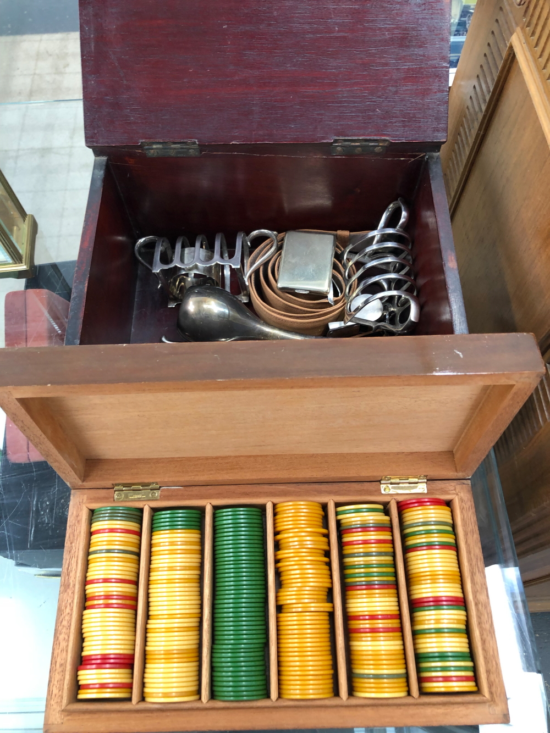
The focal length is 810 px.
| the green counter stack located at (240, 605) width across | 3 centimeters |
| the green counter stack located at (240, 605) length | 13 centimeters |
| the green counter stack located at (240, 605) depth (from camera) | 56 centimeters |
| the counter compartment divider located at (142, 607) longest visible dimension | 14 centimeters |
| range to the counter compartment divider located at (142, 607) | 55 centimeters |
